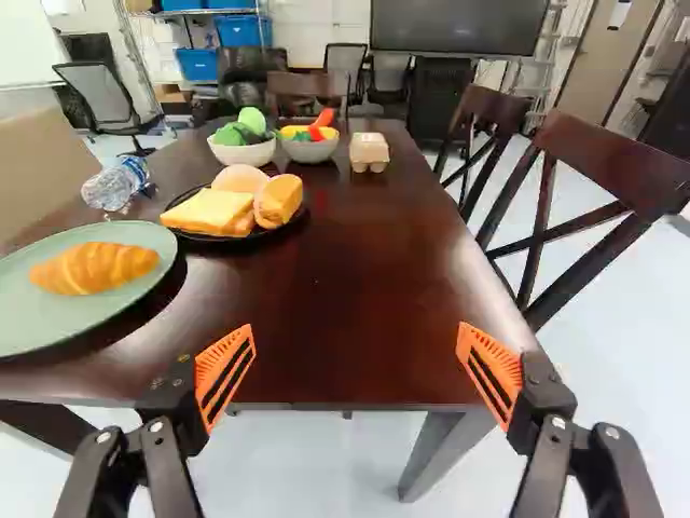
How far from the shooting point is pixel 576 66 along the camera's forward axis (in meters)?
3.369

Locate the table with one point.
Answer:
(356, 292)

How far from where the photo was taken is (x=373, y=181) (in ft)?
1.991

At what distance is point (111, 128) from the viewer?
2349mm

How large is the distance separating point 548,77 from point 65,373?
16.679 ft

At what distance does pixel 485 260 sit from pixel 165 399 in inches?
15.58

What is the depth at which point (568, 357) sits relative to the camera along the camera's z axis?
41.80 inches

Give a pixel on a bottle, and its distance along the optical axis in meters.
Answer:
[116,183], 0.466 meters

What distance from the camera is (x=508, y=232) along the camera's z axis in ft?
5.833

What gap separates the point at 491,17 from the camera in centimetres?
242.7

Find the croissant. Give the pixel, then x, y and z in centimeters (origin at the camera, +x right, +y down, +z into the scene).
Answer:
(94,269), at (-31.7, -0.3, 31.0)

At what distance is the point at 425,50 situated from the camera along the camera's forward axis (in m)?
2.689

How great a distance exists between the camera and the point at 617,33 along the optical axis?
122.18 inches

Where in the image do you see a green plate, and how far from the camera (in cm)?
(64, 325), 27.5 cm

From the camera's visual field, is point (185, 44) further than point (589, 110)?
No

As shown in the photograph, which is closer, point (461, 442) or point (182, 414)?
point (182, 414)

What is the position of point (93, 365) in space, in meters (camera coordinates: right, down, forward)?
(-0.262, 0.094, 0.254)

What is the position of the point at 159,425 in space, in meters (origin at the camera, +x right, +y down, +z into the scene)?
(-0.078, 0.062, 0.102)

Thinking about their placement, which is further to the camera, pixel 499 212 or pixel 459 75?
pixel 459 75

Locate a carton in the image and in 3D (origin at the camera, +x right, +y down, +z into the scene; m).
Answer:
[371,151], at (0.040, -0.288, 0.620)

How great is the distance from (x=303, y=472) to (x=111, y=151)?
382.4cm

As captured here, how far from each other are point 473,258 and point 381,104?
3582mm
